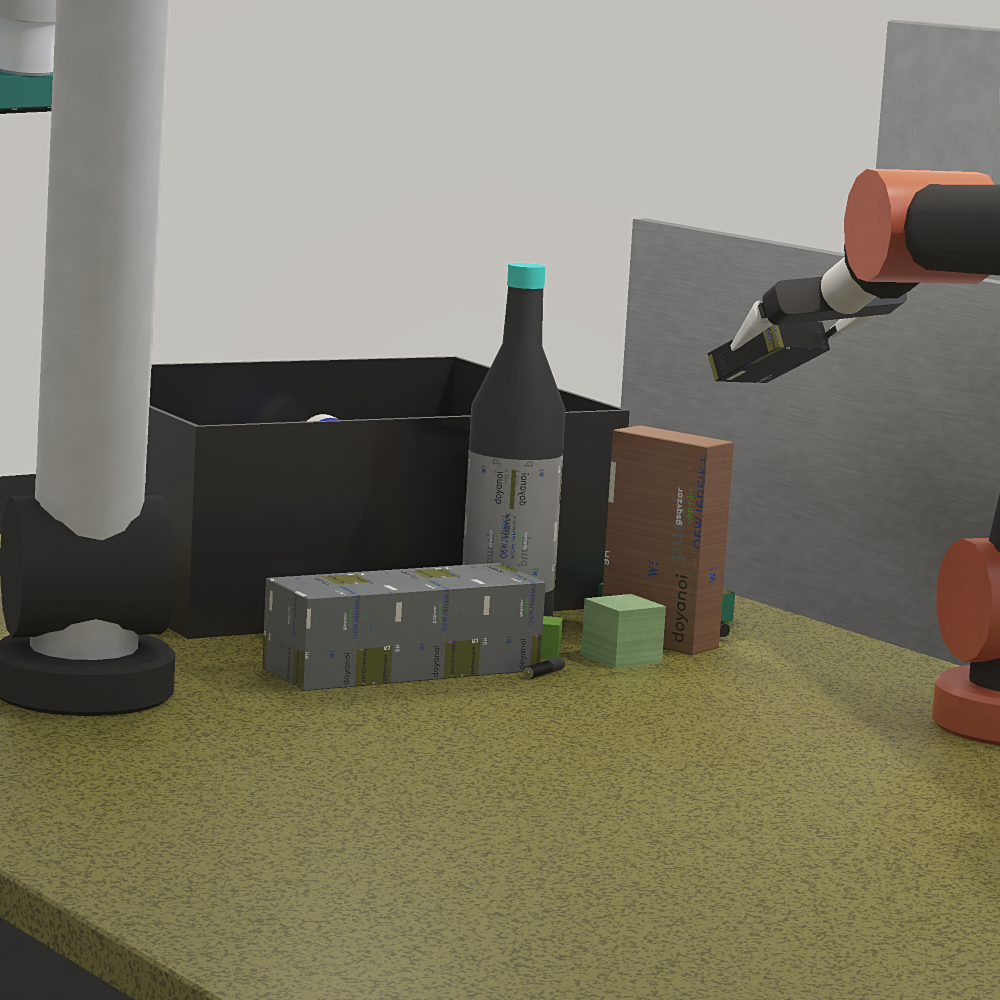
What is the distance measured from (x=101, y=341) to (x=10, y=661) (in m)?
0.241

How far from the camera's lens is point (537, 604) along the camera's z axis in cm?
233.4

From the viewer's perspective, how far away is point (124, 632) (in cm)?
217.2

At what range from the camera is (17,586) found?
2142 mm

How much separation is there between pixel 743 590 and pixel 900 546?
230mm

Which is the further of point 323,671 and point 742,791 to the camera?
point 323,671

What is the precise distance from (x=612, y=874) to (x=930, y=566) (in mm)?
1032

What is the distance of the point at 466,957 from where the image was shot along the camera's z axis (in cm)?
169.3

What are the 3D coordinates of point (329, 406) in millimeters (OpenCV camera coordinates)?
(-155, -85, 2742)

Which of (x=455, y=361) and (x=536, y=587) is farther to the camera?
(x=455, y=361)

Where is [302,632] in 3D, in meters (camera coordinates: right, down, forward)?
(-0.146, 0.098, 2.241)

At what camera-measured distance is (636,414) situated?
10.309 feet

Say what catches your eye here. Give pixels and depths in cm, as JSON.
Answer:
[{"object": "block", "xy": [623, 630], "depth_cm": 236.6}, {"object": "battery", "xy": [543, 668], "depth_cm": 232.5}]

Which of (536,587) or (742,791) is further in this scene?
(536,587)

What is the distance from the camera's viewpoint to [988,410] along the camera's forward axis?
2.746m

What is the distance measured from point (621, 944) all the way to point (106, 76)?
0.716 m

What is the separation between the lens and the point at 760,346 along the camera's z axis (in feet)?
8.694

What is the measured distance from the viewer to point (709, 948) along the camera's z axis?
1732 millimetres
